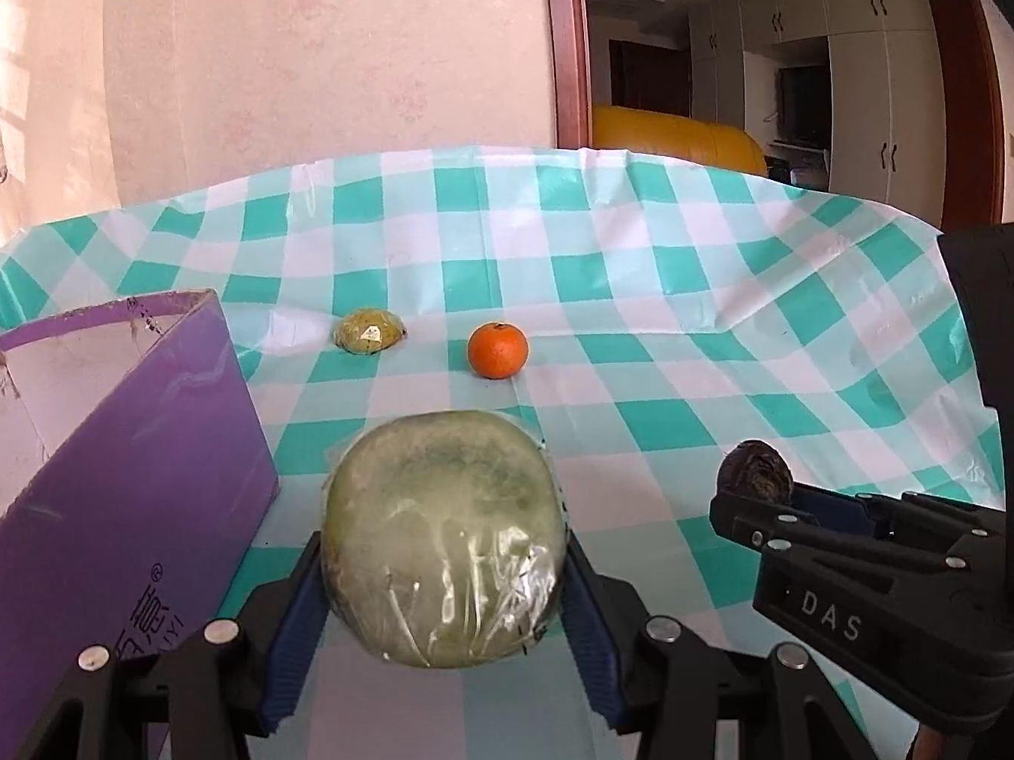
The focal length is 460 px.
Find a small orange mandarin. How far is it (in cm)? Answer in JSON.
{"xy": [498, 349], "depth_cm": 32.5}
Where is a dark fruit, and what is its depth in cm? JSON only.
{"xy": [757, 470], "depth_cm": 15.8}
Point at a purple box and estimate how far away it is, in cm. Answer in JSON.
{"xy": [72, 504], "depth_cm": 9.9}
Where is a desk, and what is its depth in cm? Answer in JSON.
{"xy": [671, 294], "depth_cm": 42.5}
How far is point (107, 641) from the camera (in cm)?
10.9
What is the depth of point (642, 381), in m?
0.328
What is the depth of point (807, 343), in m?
0.330
